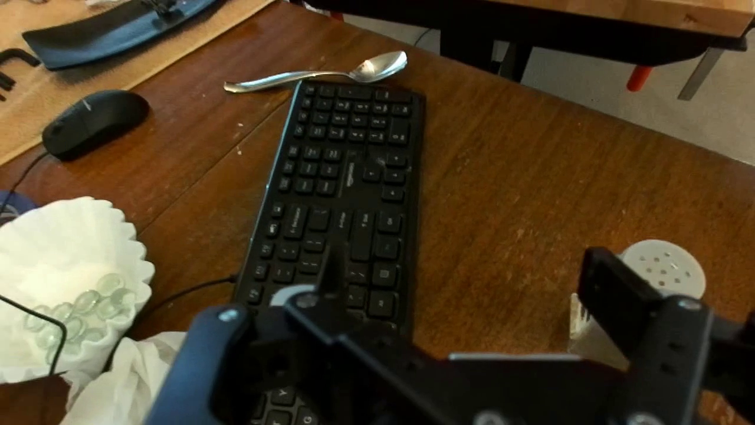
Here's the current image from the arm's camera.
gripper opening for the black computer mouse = 49 mm.
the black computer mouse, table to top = 28 mm.
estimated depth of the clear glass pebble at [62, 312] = 338 mm.
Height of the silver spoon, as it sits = 22 mm.
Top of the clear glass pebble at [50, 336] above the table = 42 mm.
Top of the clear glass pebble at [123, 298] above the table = 42 mm.
